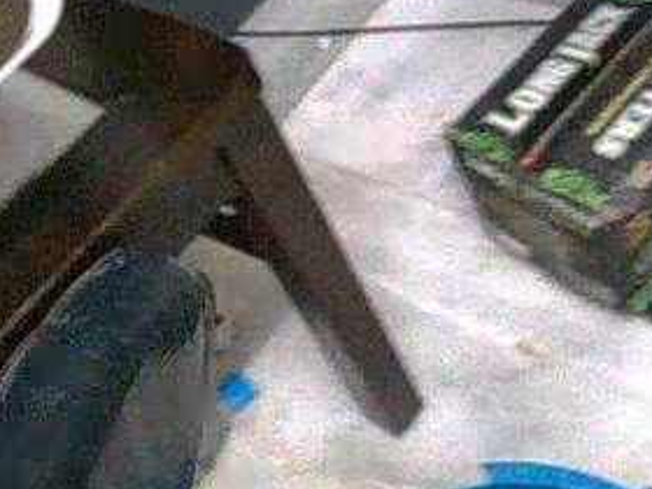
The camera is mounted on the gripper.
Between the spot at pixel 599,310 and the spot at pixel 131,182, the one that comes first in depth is the spot at pixel 131,182.
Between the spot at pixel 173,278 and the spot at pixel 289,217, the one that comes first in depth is the spot at pixel 173,278.
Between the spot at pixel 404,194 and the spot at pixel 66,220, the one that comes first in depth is the spot at pixel 66,220.
